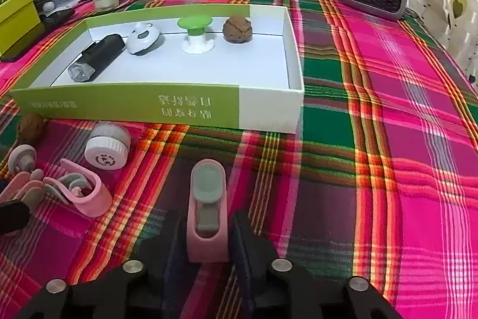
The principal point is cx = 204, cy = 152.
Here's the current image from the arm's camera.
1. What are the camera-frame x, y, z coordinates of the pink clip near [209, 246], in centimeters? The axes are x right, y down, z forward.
0.2, 4.0, 10.6
